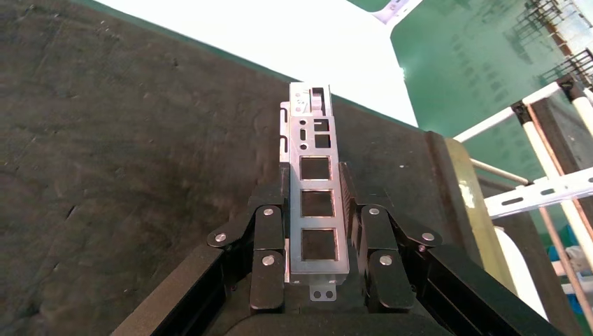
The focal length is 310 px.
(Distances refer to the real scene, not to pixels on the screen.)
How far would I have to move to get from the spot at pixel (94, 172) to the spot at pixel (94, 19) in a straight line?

They're about 9.3 centimeters apart.

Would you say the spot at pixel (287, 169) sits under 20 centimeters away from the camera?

yes

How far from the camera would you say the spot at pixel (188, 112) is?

Around 17.9 centimeters.

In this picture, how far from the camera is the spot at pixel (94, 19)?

Around 17.0 centimeters.

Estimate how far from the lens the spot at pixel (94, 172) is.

Around 14.0 centimeters.

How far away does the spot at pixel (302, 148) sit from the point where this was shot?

The spot at pixel (302, 148) sits about 17.2 centimeters away.

